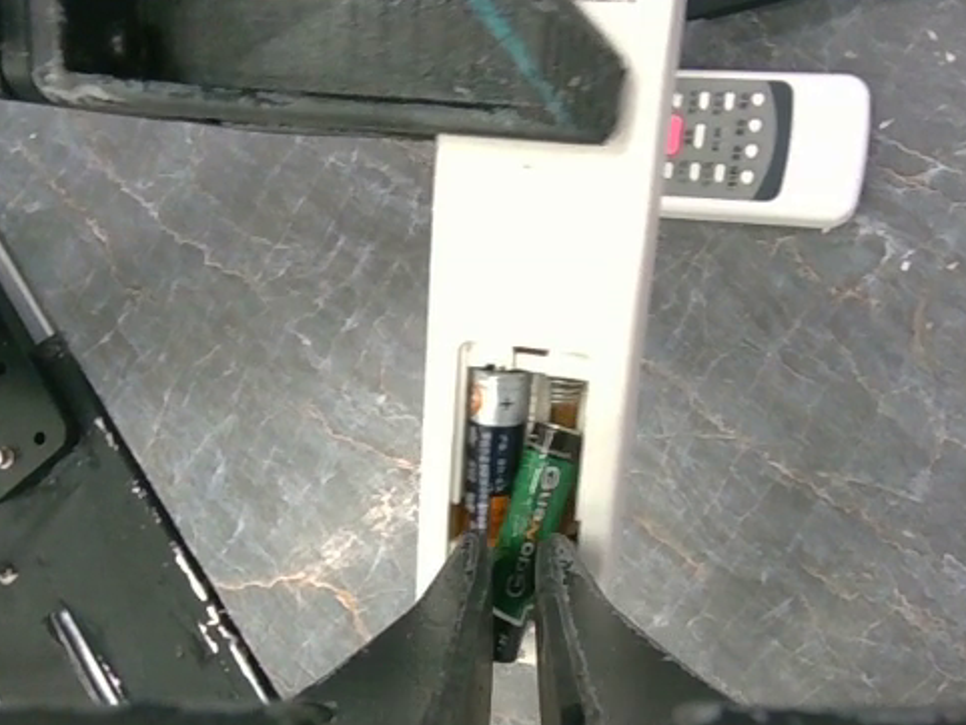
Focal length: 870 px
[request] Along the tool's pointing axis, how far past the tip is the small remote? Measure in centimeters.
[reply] About 19.7 cm, forward only.
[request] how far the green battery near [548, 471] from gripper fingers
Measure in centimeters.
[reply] It's 1.5 cm.
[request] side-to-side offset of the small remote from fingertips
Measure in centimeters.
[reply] That's 8.9 cm to the right.
